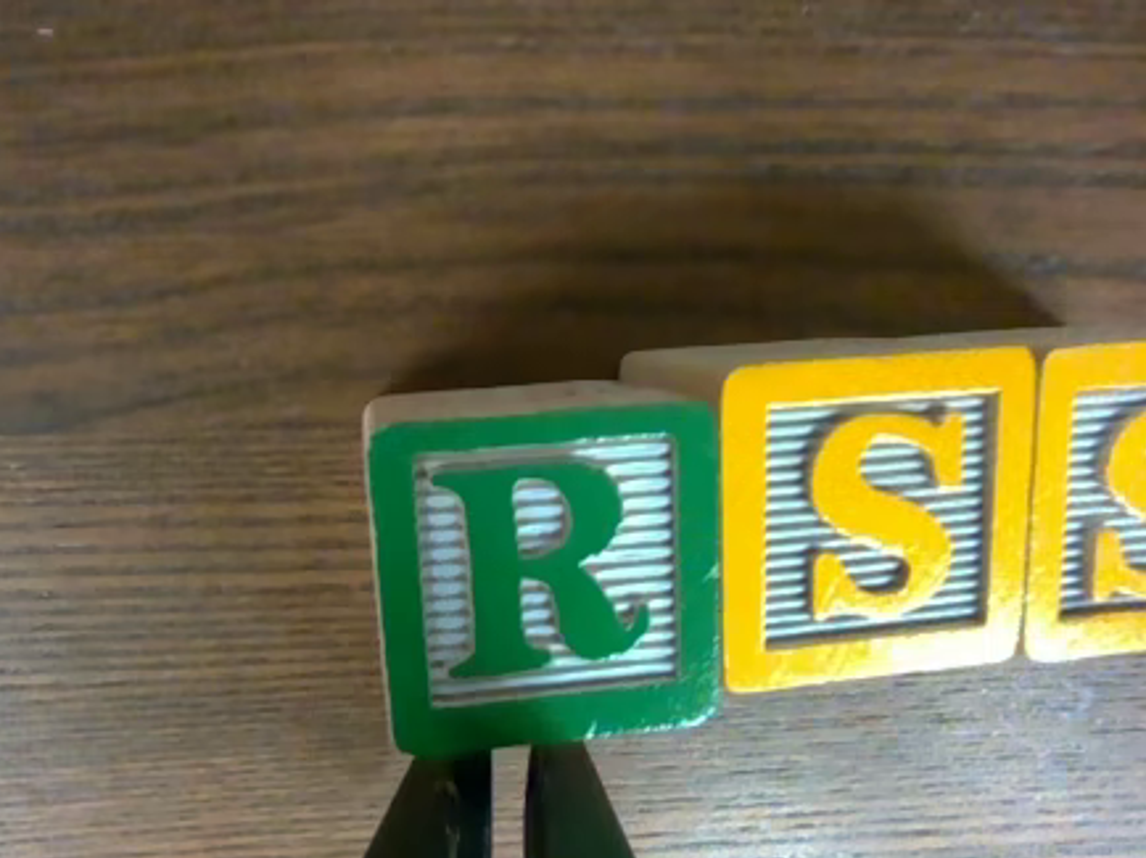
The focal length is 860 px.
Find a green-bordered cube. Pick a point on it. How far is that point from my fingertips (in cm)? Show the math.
Where the fingertips would meet: at (468, 779), depth ~ 9.5 cm
Green-bordered cube: at (542, 484), depth ~ 7.3 cm
Forward = object depth - fingertip depth = 7.3 - 9.5 = -2.2 cm
Right of the fingertips ~ 0.7 cm
Down from the fingertips ~ -3.3 cm
Straight-line distance = sqrt(forward**2 + right**2 + down**2) = sqrt((-2.2)**2 + 0.7**2 + (-3.3)**2) = 4.0 cm
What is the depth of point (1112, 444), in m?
0.079
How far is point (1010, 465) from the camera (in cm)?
7.9
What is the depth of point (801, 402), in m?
0.075
